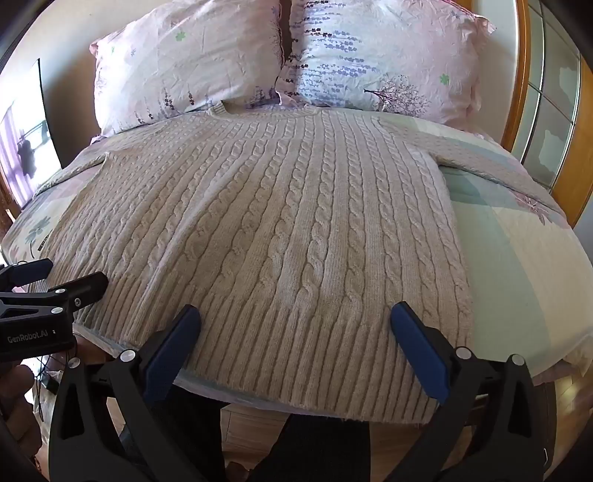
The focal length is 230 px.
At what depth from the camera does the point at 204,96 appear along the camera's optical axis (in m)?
0.39

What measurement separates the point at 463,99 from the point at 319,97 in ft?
1.07

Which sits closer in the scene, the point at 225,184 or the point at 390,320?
the point at 390,320

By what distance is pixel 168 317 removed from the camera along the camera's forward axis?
10.5 centimetres

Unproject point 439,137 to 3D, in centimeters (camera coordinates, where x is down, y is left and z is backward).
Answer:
(-19.7, -27.2, -33.9)

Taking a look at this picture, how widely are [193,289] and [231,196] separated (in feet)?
0.29

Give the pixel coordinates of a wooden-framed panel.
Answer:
(549, 93)

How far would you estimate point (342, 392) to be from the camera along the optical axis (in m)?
0.09

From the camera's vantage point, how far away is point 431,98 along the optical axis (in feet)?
1.12

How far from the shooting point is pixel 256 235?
15.3cm

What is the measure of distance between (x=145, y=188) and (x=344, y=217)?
0.20 meters

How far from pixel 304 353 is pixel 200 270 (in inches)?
2.99

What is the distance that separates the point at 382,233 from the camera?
15.6 centimetres

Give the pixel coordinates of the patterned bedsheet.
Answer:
(519, 241)

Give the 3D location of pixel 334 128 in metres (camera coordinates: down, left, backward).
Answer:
(-0.171, -0.058, -0.312)

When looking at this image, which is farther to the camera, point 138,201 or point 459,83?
point 459,83

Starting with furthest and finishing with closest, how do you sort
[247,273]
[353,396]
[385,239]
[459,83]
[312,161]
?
[459,83]
[312,161]
[385,239]
[247,273]
[353,396]

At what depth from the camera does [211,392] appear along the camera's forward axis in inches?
3.68

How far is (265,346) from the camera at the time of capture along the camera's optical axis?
10.1 centimetres
